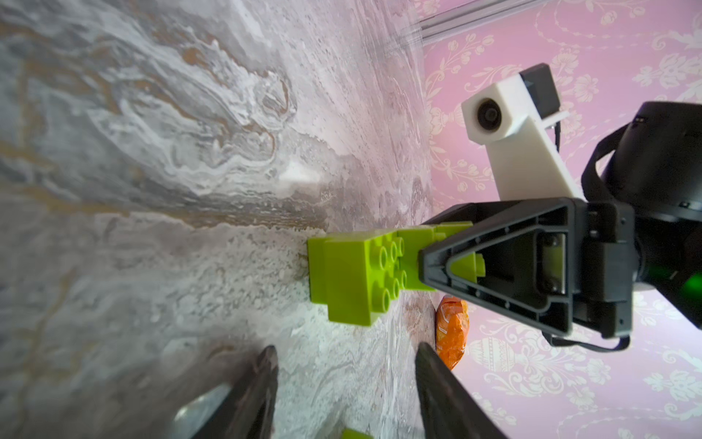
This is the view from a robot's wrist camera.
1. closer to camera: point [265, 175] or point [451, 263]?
Point [265, 175].
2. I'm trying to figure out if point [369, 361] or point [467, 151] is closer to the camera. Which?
Point [369, 361].
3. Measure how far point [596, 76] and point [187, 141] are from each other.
29.1 inches.
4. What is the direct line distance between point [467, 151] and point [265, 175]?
24.1 inches.
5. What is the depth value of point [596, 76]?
19.7 inches.
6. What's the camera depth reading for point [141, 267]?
2.5 inches.
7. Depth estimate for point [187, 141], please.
3.0 inches.
